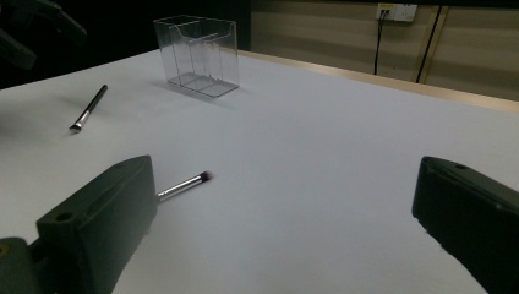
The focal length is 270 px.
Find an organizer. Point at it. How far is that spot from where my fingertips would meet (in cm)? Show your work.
Where the fingertips would meet: at (280, 162), depth: about 11.2 cm
Organizer: at (197, 39), depth: about 36.6 cm
Ahead = object depth - fingertip depth = 36.6 - 11.2 = 25.4 cm
Right of the fingertips: about -9.4 cm
Down from the fingertips: about -15.4 cm
Distance = sqrt(ahead^2 + right^2 + down^2) = sqrt(25.4^2 + (-9.4)^2 + (-15.4)^2) = 31.2 cm
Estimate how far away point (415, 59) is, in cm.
132.4
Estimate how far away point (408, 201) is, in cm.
22.1
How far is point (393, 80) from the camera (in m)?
0.501
